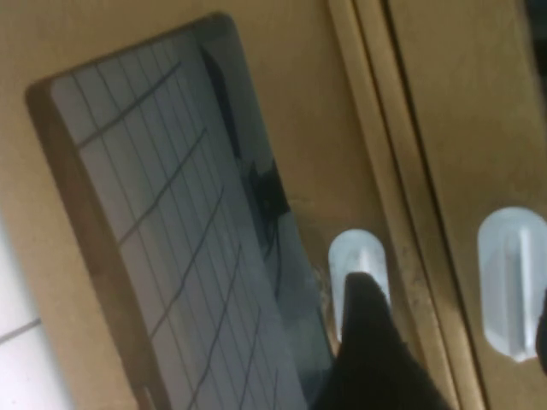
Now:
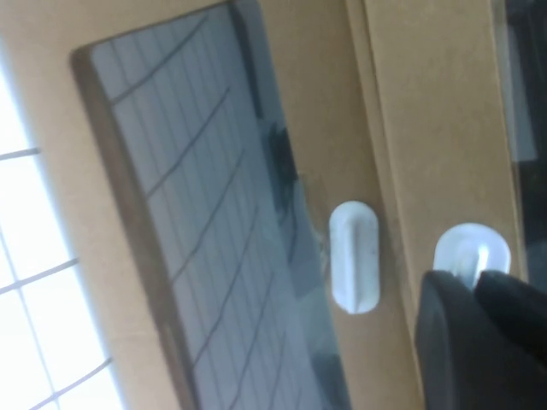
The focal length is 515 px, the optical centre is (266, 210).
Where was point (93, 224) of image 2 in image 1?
[56, 278]
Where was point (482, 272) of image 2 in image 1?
moved
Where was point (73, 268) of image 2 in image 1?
[35, 331]
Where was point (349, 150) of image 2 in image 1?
[345, 172]
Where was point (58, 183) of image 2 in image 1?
[14, 234]
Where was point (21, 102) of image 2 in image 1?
out of view
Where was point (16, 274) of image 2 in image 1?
out of view
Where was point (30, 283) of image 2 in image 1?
out of view
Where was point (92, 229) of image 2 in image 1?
[55, 284]
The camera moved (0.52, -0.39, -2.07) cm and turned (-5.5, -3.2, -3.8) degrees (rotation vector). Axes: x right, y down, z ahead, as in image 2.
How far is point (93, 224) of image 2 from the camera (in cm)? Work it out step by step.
Same point in image 1: (56, 278)
Lens distortion: small
Corrected for the turn = (56, 278) rotated by (5.5, 3.2, 3.8) degrees = (88, 215)
Parallax in y = 215 - 224 = -9 px, too small to triangulate
Depth by eye ≈ 20.6 cm
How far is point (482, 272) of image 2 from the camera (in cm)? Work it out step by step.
Same point in image 1: it moved, so can't triangulate
Depth by eye ≈ 11.4 cm
